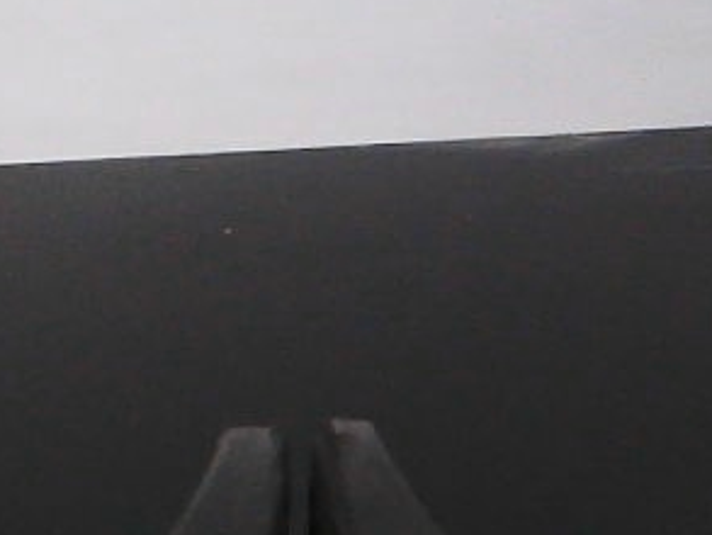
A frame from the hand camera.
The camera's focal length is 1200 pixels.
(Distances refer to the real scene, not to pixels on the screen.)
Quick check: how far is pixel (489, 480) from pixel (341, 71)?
40.3 centimeters

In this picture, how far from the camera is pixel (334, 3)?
84.6 centimeters

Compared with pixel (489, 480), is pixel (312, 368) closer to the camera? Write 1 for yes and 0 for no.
0

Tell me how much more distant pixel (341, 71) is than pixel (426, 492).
32.1 centimeters

